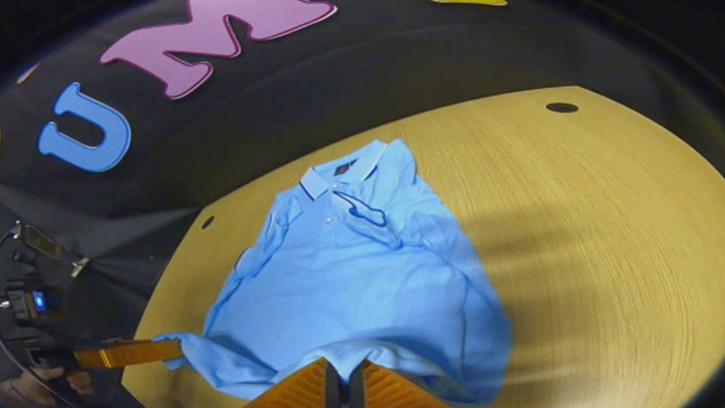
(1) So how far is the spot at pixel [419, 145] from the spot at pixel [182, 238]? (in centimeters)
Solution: 79.2 centimeters
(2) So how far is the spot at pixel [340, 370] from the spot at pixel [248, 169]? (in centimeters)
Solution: 63.7 centimeters
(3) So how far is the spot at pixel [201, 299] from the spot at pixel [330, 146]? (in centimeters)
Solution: 45.9 centimeters
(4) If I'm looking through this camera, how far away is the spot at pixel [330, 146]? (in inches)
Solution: 23.4 inches
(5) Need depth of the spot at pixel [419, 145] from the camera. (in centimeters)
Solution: 42.4 centimeters
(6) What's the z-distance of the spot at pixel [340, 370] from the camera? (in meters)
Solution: 0.107 meters
